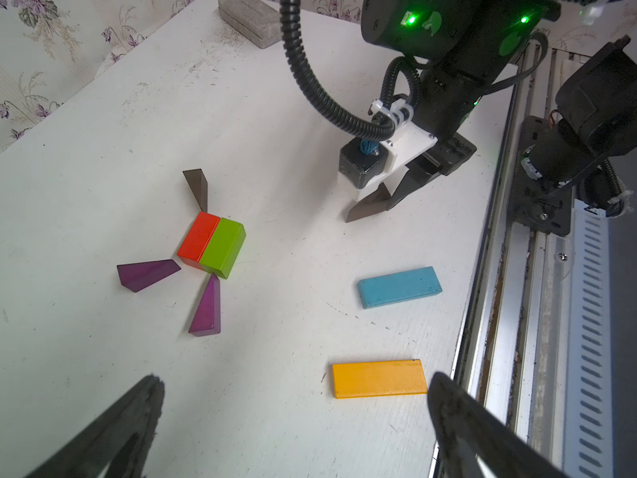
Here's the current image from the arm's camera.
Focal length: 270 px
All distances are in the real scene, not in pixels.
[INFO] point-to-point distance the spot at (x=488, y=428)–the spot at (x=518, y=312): 12.6 inches
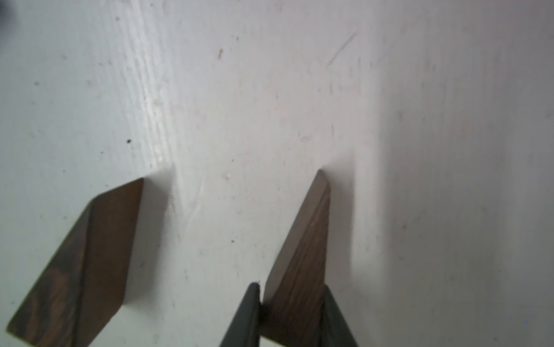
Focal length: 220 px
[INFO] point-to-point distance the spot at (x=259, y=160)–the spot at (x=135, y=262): 3.0 inches
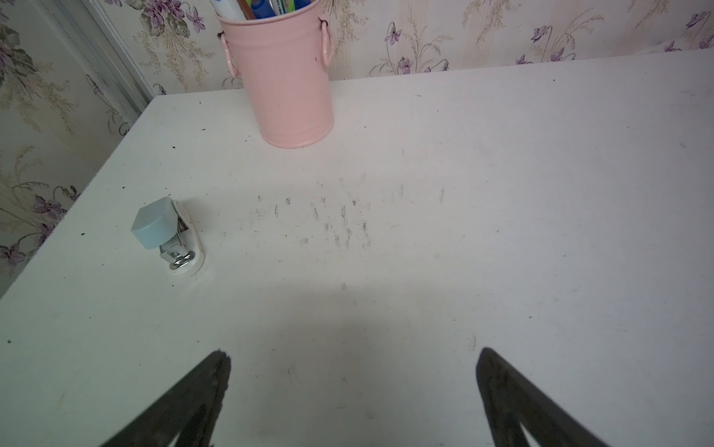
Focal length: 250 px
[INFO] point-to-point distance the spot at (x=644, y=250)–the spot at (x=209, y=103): 19.0 inches
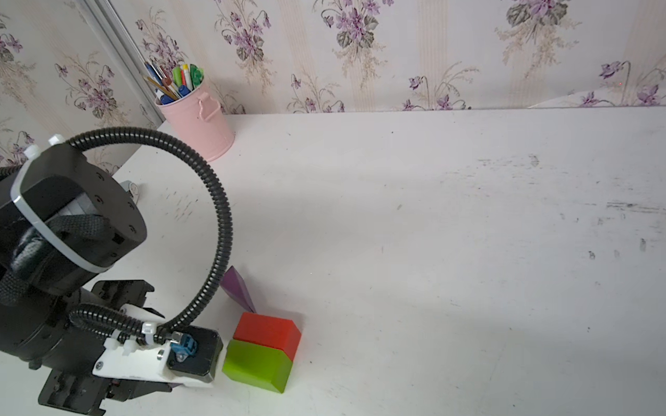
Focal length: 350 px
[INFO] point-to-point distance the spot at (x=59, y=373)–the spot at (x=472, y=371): 13.0 inches
